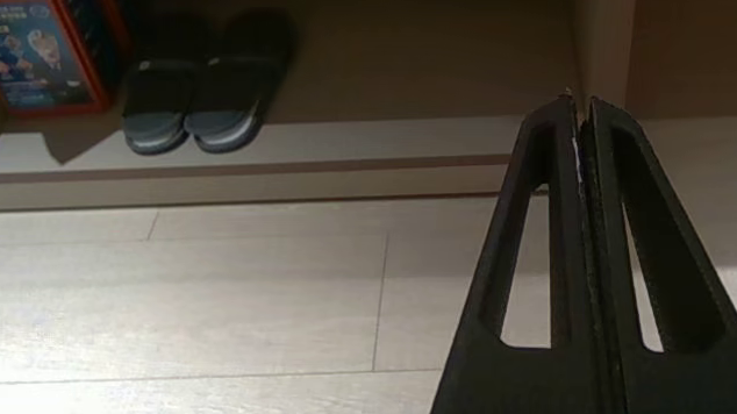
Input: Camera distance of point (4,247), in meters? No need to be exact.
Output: 1.07 m.
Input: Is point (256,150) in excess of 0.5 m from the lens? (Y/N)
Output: Y.
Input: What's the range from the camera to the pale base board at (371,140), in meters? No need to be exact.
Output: 0.99 m.
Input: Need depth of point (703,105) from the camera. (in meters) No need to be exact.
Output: 1.03 m.
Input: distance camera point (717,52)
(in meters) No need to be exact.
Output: 1.10 m.
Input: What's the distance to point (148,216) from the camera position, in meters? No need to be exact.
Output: 1.06 m.
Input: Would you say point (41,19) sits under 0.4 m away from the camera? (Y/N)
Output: N.
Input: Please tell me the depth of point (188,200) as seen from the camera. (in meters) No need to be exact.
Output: 1.06 m.
